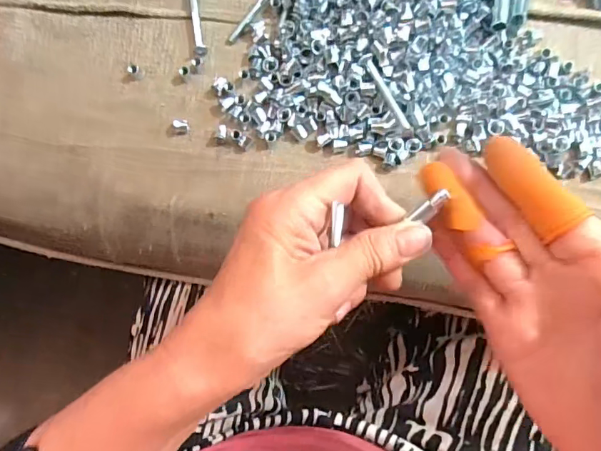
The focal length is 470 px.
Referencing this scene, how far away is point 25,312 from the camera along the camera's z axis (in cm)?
99.9

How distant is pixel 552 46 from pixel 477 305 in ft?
0.63

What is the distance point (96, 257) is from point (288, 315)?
21.3 centimetres

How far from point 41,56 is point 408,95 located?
0.26 m

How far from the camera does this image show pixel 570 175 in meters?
0.31

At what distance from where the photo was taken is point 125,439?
20.5cm

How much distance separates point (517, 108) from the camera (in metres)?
0.32

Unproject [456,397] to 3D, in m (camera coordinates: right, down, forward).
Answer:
(0.132, 0.148, 0.393)

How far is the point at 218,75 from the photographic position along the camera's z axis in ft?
1.08

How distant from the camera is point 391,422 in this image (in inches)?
16.57

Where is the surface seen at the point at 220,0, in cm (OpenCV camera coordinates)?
(-5.6, -15.5, 33.6)

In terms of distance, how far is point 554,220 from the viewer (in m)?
0.22

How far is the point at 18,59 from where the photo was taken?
336 millimetres

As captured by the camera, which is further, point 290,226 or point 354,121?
point 354,121

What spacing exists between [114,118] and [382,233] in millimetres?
215

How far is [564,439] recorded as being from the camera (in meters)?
0.23

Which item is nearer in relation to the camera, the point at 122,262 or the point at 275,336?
the point at 275,336

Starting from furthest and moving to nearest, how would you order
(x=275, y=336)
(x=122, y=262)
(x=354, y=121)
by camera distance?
(x=122, y=262)
(x=354, y=121)
(x=275, y=336)

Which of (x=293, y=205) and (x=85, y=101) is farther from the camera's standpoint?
(x=85, y=101)

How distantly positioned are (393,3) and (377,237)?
0.16m

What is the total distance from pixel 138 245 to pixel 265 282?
168 millimetres

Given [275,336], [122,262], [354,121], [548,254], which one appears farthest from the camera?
[122,262]

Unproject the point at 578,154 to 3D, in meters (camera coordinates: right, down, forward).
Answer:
(0.176, -0.044, 0.310)
